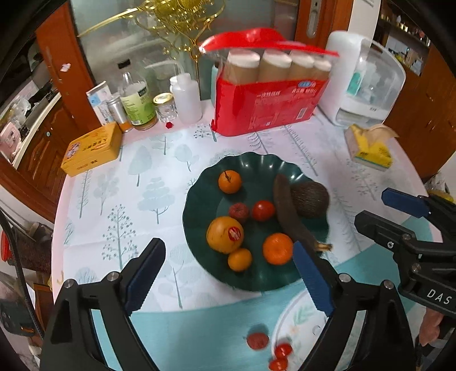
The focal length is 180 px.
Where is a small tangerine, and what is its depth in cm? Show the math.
Position in the image: (240, 259)
Edge pixels: (228, 266), (251, 254)
Apparent span = √((251 − 228)² + (266 − 254)²) = 26 px
Real span ≈ 3.5 cm
Distance from the camera = focal length × real span / apparent span = 180 × 3.5 / 26 = 24.2 cm
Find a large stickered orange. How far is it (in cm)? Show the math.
Position in the image: (225, 235)
Edge pixels: (208, 227), (242, 242)
Apparent span = √((242 − 208)² + (242 − 227)²) = 37 px
Real span ≈ 5.0 cm
Distance from the camera = focal length × real span / apparent span = 180 × 5.0 / 37 = 24.3 cm
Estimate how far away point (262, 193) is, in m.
0.31
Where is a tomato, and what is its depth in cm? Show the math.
Position in the image: (264, 210)
Edge pixels: (251, 211), (275, 211)
Apparent span = 275 − 251 = 24 px
Real span ≈ 3.7 cm
Distance from the camera = focal length × real span / apparent span = 180 × 3.7 / 24 = 27.8 cm
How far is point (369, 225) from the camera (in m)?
0.10
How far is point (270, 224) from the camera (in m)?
0.28
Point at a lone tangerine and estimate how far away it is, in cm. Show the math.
Position in the image: (229, 181)
Edge pixels: (218, 182), (242, 182)
Apparent span = 242 − 218 = 24 px
Real span ≈ 4.0 cm
Distance from the camera = focal length × real span / apparent span = 180 × 4.0 / 24 = 30.0 cm
